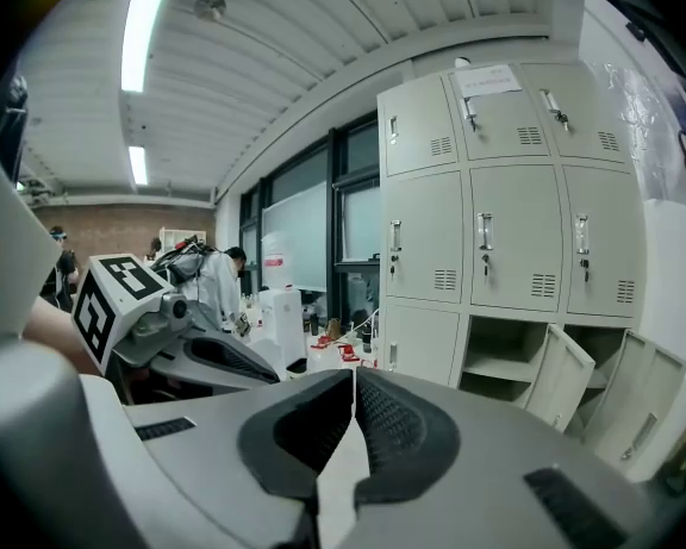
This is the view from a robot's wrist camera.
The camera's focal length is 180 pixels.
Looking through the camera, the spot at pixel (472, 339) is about 72.4cm away.
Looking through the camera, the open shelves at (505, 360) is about 51.1cm away.
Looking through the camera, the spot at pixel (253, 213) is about 334.8cm away.
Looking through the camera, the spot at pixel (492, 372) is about 47.2cm away.
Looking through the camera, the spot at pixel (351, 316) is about 192.7cm away.
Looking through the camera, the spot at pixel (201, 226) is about 363.9cm away.
